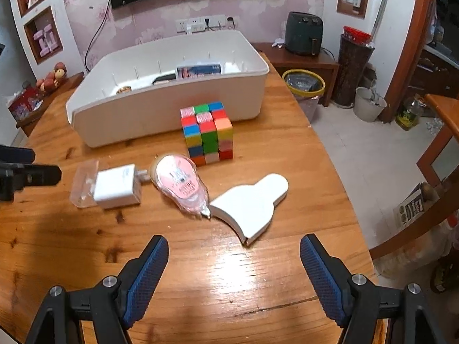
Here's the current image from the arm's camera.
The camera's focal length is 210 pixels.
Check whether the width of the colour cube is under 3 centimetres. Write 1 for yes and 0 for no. 0
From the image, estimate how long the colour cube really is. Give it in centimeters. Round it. 7
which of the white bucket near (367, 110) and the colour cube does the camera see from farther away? white bucket
